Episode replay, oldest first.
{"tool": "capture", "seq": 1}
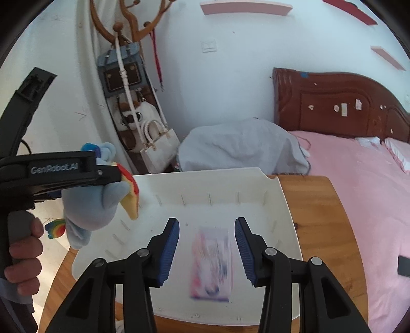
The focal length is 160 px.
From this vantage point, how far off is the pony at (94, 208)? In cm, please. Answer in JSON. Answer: {"value_cm": 11.4}
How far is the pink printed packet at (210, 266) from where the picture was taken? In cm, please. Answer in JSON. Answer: {"value_cm": 22.0}
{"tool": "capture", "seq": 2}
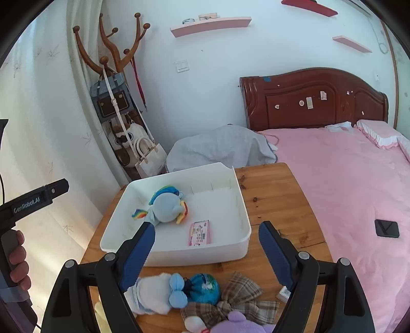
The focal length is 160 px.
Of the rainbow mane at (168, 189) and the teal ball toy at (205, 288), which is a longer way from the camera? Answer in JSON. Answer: {"value": "rainbow mane"}
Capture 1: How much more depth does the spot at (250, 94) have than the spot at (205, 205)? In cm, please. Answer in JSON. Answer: {"value_cm": 44.8}
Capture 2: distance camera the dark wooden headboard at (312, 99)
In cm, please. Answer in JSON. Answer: {"value_cm": 76.9}
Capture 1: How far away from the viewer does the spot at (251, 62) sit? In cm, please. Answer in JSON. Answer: {"value_cm": 65.2}
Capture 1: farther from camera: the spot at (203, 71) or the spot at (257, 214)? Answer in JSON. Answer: {"value": "spot at (203, 71)"}
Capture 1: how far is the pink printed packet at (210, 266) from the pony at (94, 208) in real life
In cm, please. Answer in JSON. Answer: {"value_cm": 18.6}
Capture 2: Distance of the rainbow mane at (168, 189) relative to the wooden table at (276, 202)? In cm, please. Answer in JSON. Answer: {"value_cm": 27.9}
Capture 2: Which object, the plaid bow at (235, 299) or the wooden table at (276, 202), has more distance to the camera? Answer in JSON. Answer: {"value": "wooden table"}
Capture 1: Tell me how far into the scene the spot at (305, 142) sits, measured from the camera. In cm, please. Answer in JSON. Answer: {"value_cm": 64.5}
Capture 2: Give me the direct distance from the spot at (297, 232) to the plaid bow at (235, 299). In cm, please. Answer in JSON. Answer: {"value_cm": 19.1}
